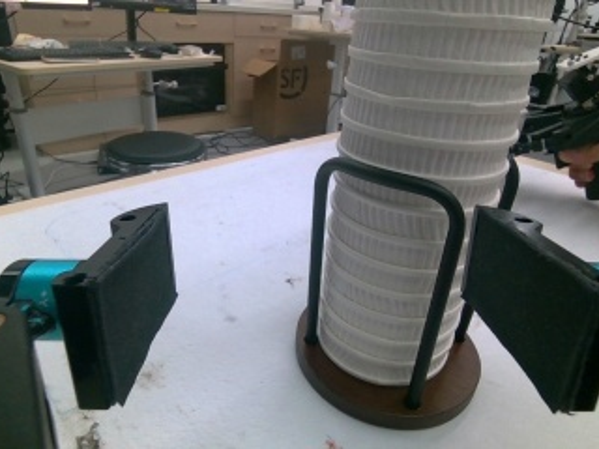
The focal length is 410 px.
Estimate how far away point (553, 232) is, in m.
0.410
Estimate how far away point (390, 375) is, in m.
0.206
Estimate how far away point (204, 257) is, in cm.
33.2
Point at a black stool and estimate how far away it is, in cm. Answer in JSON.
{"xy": [146, 152], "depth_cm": 122.1}
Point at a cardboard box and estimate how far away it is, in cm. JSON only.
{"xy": [292, 79], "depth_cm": 262.9}
